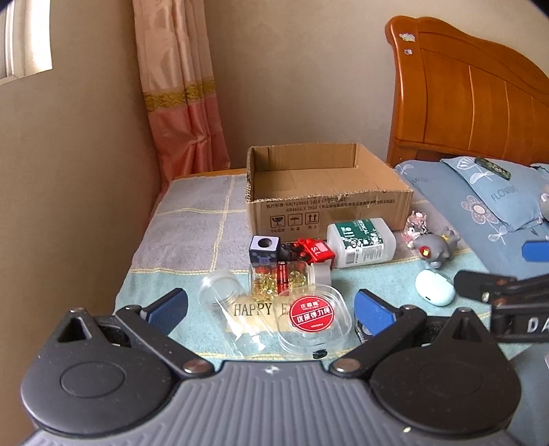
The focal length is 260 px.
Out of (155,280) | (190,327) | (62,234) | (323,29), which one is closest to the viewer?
(190,327)

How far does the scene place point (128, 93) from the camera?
600 mm

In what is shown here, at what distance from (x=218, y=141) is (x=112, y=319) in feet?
2.905

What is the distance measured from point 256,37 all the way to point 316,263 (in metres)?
0.966

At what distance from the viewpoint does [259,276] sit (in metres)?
0.288

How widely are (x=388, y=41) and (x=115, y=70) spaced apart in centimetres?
97.5

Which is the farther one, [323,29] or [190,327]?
[323,29]

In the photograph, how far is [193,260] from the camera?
36.2 centimetres

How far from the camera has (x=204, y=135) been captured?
76.4 centimetres

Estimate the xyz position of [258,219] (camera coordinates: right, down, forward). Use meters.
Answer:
(-0.018, -0.015, 0.350)

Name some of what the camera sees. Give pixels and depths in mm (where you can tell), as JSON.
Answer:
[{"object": "open empty cardboard box", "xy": [326, 202], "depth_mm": 345}, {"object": "green label", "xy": [360, 242], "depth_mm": 319}, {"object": "red label", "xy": [310, 317], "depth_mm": 237}, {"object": "cube", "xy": [264, 248], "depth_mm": 309}, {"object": "red toy", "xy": [316, 250], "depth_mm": 332}, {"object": "clear lid", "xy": [219, 290]}]

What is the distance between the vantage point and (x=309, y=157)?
55.8 centimetres

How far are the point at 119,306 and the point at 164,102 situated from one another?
0.621 meters

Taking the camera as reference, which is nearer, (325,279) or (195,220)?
(325,279)

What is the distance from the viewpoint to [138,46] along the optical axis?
0.533 meters

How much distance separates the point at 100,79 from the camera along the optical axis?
0.462 m

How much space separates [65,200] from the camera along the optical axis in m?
0.419

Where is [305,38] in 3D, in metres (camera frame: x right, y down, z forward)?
(0.134, -0.765, 0.805)
